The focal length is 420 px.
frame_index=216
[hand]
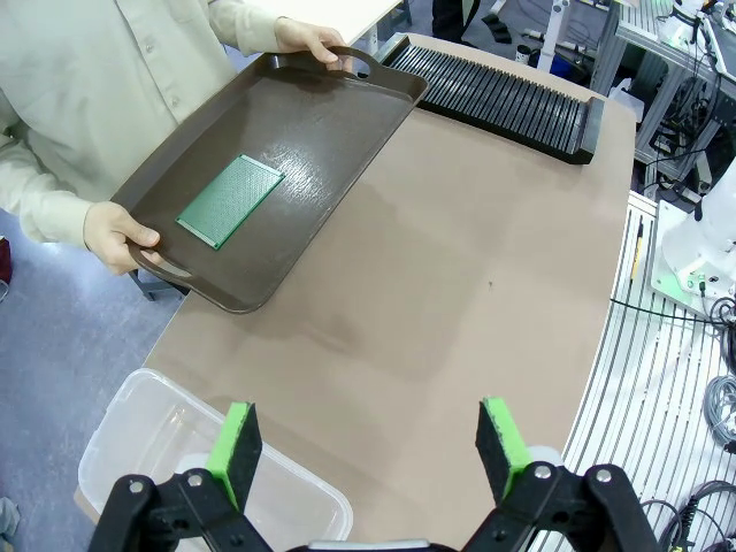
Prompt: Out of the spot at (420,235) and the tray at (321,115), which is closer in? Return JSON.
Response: {"answer": "tray at (321,115)"}

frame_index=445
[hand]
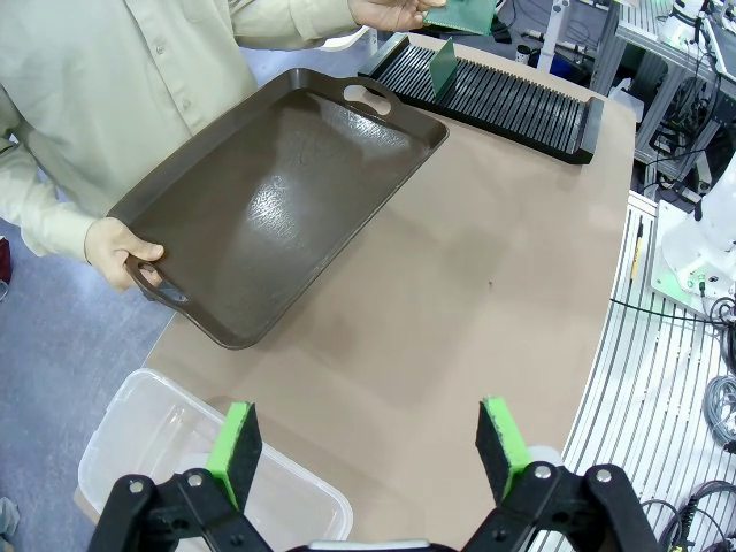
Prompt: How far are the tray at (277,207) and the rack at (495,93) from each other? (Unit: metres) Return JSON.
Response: {"answer_m": 0.523}

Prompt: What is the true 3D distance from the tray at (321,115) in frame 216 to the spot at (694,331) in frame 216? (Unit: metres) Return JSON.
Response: {"answer_m": 0.807}

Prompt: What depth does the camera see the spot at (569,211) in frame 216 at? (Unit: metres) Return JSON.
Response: {"answer_m": 0.636}

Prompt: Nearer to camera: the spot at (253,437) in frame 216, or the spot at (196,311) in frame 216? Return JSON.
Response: {"answer": "spot at (253,437) in frame 216"}

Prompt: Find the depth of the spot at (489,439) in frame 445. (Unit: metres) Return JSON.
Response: {"answer_m": 0.120}

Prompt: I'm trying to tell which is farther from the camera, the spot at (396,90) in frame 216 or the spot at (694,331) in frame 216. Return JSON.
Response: {"answer": "spot at (694,331) in frame 216"}

